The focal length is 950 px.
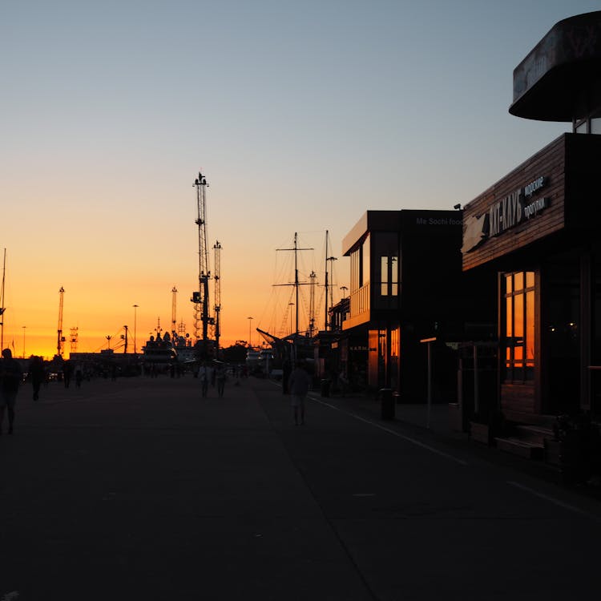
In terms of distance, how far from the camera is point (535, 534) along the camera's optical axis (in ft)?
30.5

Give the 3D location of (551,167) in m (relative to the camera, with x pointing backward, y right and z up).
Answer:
(-16.47, 4.34, 2.29)

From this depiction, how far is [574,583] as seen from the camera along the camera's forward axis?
7.19 meters

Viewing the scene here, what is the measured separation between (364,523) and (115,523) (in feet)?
8.28

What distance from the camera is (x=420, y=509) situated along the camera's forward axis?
1080 cm

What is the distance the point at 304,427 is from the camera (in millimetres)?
24078

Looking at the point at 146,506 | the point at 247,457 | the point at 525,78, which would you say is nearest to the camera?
the point at 146,506

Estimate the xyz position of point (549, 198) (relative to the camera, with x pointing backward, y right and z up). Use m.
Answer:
(-16.45, 4.29, 1.76)

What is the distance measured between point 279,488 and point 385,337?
3468cm

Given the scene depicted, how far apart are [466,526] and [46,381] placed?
53300mm

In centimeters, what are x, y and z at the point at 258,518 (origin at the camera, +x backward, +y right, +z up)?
(-998, -44, -228)

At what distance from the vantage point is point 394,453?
17.5 meters

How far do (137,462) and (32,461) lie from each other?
1635 millimetres

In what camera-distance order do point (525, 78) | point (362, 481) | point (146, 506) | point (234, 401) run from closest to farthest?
point (146, 506) → point (362, 481) → point (525, 78) → point (234, 401)

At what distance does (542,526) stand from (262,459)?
6968mm

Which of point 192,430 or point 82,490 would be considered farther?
point 192,430

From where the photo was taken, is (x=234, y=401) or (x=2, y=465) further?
(x=234, y=401)

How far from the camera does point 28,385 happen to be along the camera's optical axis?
69250mm

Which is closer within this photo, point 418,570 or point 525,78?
point 418,570

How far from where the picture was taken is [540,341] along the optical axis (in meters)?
19.3

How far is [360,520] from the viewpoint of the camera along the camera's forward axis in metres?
10.1

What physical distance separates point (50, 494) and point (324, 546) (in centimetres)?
429

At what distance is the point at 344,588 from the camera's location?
7.02 metres
